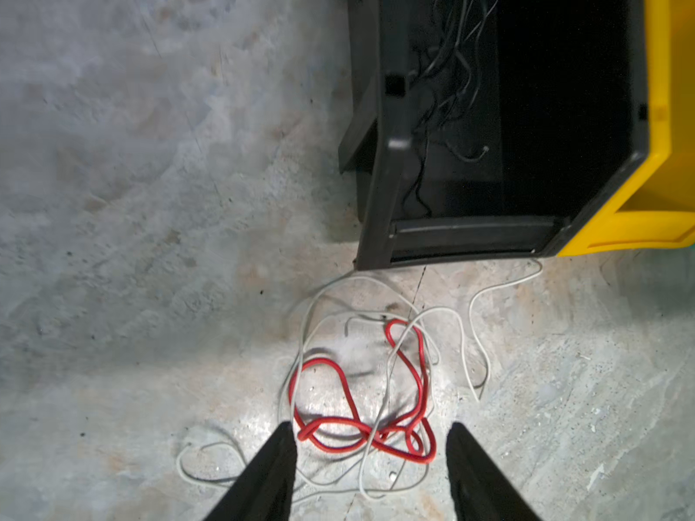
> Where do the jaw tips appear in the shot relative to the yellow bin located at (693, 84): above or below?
Below.
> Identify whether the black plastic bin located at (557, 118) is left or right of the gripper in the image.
Right.
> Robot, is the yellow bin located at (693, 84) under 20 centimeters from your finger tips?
No.
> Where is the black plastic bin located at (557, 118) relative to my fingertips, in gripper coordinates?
10.1 centimeters to the right, 8.5 centimeters up, 10.9 centimeters forward.
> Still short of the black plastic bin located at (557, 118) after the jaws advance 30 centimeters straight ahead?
No.
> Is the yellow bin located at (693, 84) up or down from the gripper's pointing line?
Up.
